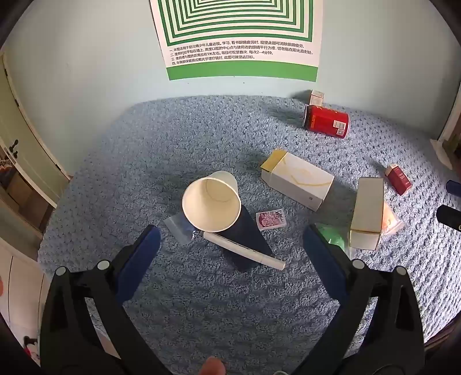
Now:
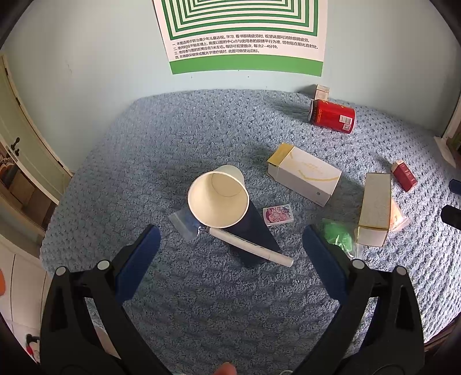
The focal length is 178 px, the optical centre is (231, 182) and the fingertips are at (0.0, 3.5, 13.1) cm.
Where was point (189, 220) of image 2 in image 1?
[184, 225]
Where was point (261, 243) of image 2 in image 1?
[254, 246]
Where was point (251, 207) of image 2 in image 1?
[244, 212]
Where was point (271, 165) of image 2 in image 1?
[264, 171]
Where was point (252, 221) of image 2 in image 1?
[245, 225]
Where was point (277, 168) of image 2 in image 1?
[270, 174]
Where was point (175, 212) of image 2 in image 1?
[170, 217]
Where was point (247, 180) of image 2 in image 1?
[240, 186]
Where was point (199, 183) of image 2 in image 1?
[193, 189]
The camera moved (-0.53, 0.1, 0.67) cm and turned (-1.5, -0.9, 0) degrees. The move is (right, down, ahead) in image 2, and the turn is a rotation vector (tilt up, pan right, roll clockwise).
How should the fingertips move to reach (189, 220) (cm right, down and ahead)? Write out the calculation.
In image 1: (184, 225)
Lens distortion: small
With the camera's turn undone = (184, 225) rotated by (1.5, 0.9, 0) degrees = (187, 220)
Shift in x = 187 - 189 = -2 px, too small to triangulate
Depth ≈ 26.1 cm
Right of the camera ≈ -6.4 cm
Down from the camera ≈ 5.8 cm
From the fingertips = (right, down, depth) - fingertips = (-6.4, 5.8, 26.1) - (0.0, 3.5, 13.1) = (-6.4, 2.3, 13.0) cm
Between the fingers? no
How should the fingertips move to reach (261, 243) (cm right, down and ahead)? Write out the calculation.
In image 1: (254, 246)
Lens distortion: small
With the camera's turn undone = (254, 246) rotated by (1.5, 0.9, 0) degrees = (257, 241)
Shift in x = 257 - 261 = -4 px, too small to triangulate
Depth ≈ 21.9 cm
Right of the camera ≈ 3.9 cm
Down from the camera ≈ 7.9 cm
From the fingertips = (right, down, depth) - fingertips = (3.9, 7.9, 21.9) - (0.0, 3.5, 13.1) = (3.9, 4.4, 8.8) cm
Between the fingers? no
